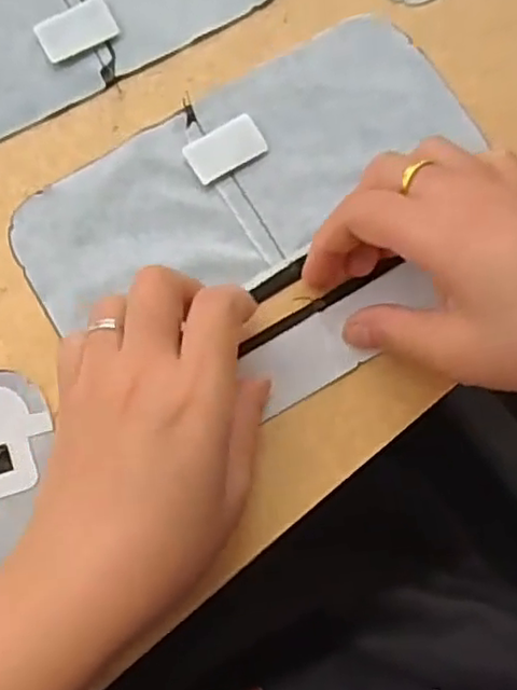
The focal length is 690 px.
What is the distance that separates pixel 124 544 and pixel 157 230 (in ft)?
0.456

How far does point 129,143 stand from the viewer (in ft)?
0.979

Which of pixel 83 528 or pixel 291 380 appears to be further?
pixel 291 380

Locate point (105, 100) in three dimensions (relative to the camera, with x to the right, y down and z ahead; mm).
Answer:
(-66, -103, 302)

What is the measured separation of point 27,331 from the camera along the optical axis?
27.9cm

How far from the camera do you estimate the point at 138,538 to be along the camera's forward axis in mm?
207

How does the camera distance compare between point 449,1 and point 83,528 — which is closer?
point 83,528

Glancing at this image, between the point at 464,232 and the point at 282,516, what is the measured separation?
128 millimetres

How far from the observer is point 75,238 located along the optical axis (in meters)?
0.289

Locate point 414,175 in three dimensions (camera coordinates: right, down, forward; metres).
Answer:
(0.056, -0.061, 0.267)

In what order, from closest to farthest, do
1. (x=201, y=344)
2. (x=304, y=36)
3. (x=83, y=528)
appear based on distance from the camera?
(x=83, y=528)
(x=201, y=344)
(x=304, y=36)

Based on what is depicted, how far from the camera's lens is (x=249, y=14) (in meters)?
0.316

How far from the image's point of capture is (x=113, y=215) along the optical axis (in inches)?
11.52

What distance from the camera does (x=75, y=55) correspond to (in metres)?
0.301

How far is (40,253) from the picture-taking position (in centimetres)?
28.5

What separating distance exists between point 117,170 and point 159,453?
0.448ft

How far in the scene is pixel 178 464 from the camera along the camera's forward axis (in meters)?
0.216

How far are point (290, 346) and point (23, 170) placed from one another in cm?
13.4

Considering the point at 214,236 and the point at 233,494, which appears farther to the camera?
the point at 214,236

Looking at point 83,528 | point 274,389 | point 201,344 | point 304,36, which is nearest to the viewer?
point 83,528

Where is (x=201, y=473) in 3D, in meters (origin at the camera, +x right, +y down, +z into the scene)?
(-0.019, 0.042, 0.218)

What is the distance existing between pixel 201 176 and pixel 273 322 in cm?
6.8

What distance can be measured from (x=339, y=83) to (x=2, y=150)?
0.147 m
